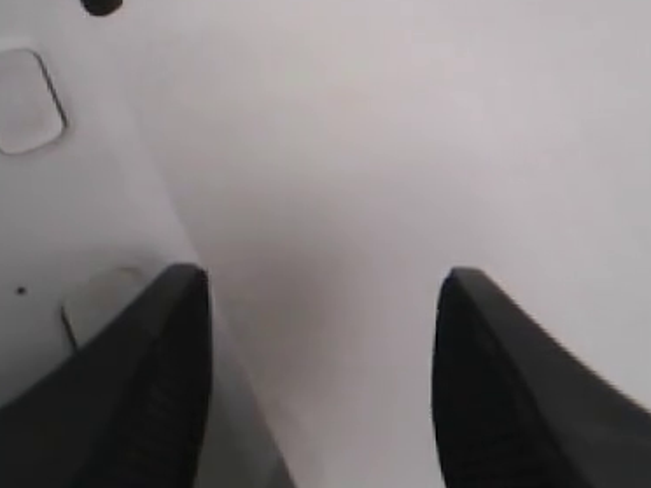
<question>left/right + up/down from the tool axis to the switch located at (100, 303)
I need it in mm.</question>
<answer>Left: 33 mm, then up: 6 mm.</answer>
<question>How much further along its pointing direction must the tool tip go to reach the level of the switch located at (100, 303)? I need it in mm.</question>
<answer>10 mm.</answer>
